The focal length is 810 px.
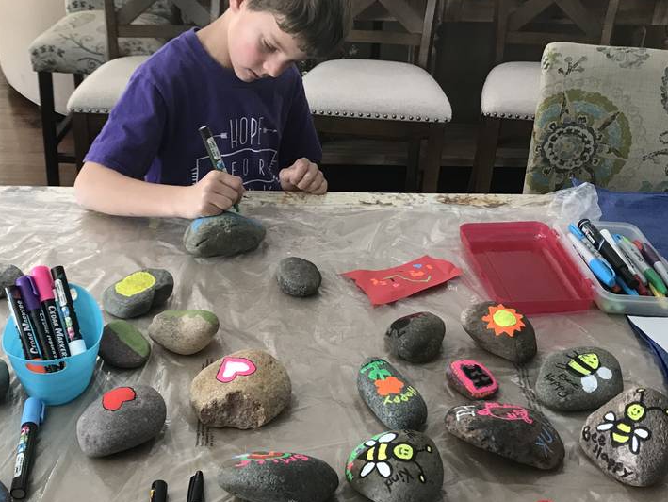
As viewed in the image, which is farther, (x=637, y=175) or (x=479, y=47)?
(x=479, y=47)

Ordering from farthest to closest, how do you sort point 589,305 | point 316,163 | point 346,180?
point 346,180
point 316,163
point 589,305

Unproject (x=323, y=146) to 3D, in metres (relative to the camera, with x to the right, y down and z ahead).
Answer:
(-0.04, -0.38, 2.98)

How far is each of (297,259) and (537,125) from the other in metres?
0.65

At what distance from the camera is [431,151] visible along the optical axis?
2.46 metres

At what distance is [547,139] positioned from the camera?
1.51 meters

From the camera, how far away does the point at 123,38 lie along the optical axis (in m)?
2.54

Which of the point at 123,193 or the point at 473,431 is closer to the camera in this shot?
the point at 473,431

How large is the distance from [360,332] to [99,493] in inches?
14.8

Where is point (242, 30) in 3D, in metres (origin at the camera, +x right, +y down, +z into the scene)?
(-0.13, -0.32, 1.16)

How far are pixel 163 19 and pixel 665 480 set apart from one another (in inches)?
97.0

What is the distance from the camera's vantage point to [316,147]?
1.54 metres

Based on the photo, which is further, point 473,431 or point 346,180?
point 346,180

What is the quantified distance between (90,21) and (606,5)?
1.68m

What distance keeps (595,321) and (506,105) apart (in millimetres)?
1459

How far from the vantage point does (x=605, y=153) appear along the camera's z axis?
152cm

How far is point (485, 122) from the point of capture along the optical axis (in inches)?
96.8

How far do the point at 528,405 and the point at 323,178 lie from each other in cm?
54

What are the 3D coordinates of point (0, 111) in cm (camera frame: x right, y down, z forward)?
(-140, -58, 331)

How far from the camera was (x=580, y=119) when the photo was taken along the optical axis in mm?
1510

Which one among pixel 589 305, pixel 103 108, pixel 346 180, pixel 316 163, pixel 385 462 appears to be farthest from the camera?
pixel 346 180

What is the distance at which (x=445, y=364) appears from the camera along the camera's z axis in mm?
961

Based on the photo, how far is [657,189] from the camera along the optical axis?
5.05ft
